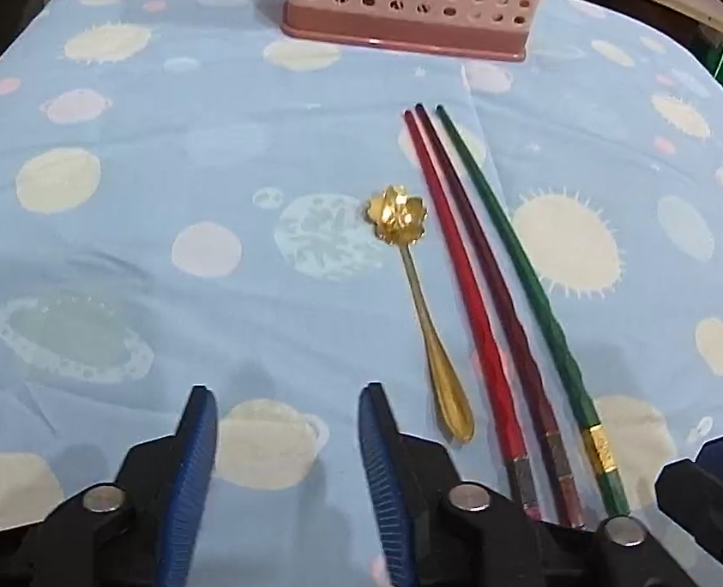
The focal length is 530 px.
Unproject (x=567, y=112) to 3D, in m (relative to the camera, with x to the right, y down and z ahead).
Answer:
(0.143, -0.119, 0.324)

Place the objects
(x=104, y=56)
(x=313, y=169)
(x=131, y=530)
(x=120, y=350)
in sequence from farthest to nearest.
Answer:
(x=104, y=56), (x=313, y=169), (x=120, y=350), (x=131, y=530)

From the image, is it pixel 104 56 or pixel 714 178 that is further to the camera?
pixel 714 178

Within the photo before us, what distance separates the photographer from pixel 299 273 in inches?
8.48

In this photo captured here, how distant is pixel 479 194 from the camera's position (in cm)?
26.2

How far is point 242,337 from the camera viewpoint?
7.66 inches

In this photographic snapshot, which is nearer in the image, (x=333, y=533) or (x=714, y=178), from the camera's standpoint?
(x=333, y=533)

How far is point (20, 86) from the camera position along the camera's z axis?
10.26 inches

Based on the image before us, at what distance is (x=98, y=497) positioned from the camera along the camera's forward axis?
0.238ft

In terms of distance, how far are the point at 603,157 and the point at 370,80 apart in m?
0.15

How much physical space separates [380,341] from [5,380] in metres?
0.15

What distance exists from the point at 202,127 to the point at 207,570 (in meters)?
0.21

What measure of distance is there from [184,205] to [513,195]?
0.16 metres

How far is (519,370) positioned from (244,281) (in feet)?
0.38

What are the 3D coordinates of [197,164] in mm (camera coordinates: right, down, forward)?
(-79, -63, 242)

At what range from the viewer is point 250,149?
253 millimetres

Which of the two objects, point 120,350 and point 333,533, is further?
point 120,350

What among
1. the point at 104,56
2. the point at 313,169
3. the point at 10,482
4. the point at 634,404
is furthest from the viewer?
the point at 104,56

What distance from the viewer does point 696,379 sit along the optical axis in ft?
0.71

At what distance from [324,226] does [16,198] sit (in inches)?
5.91

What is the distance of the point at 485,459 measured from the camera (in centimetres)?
18.2

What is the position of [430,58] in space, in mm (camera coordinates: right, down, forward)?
(50, -158, 332)

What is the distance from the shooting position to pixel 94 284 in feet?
0.64
